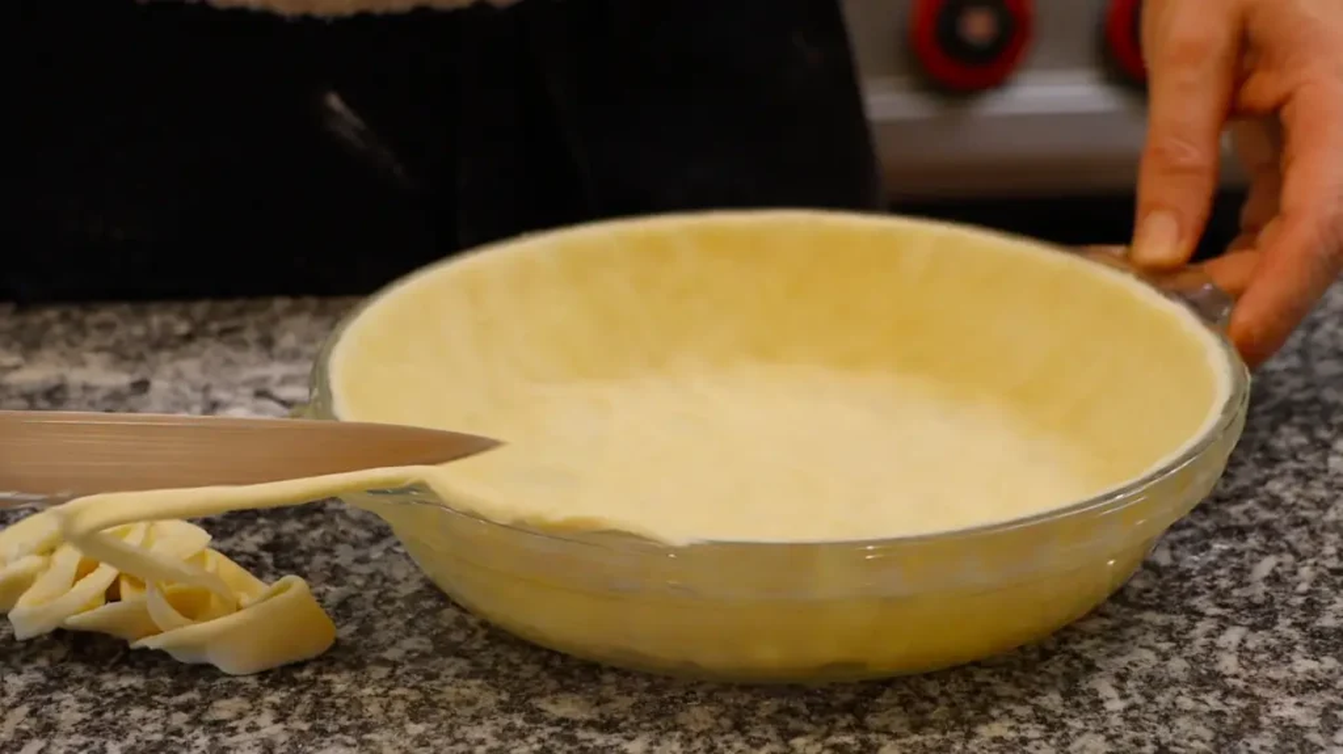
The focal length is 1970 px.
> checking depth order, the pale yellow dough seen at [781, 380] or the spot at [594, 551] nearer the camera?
The closer one is the spot at [594, 551].
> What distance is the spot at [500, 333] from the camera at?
It's about 55.5 cm away.
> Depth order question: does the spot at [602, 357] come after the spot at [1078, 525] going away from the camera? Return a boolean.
true
